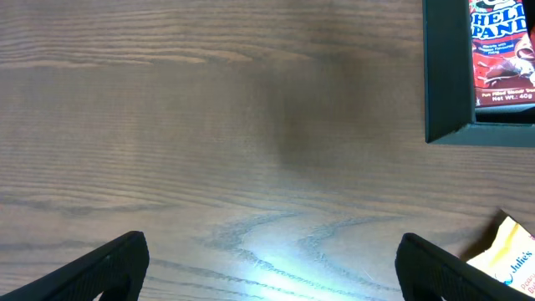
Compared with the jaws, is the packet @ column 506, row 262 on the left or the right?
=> Right.
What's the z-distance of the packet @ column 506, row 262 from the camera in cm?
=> Approx. 24.8 cm.
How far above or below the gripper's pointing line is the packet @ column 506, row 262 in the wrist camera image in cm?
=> Down: 12.9 cm.
